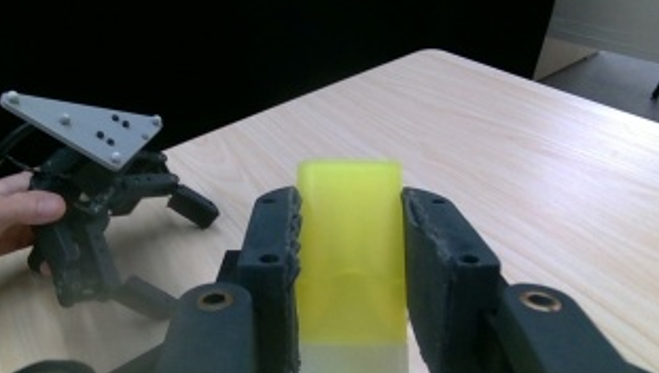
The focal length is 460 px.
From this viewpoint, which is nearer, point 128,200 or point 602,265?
point 602,265

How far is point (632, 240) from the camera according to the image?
32.9cm

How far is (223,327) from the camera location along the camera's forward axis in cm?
6.2

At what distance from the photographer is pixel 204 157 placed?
0.486 m

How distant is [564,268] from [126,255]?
13.10 inches

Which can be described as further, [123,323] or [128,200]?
[128,200]

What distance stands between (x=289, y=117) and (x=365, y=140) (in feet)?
0.358

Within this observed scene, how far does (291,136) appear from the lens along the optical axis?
0.500 meters

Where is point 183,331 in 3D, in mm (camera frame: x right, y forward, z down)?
(-20, 61, 20)

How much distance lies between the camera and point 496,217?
36.3cm

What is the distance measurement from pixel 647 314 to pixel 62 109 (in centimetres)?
37.0

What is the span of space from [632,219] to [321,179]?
0.332 meters

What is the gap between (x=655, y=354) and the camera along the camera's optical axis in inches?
10.22

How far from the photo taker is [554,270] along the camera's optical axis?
315 millimetres

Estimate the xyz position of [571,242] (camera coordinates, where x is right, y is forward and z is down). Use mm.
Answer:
(171, 333, 40)

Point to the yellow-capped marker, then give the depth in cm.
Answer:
[350, 253], 9.8 cm

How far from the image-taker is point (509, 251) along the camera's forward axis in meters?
0.333

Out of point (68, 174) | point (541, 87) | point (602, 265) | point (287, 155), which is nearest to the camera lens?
point (68, 174)
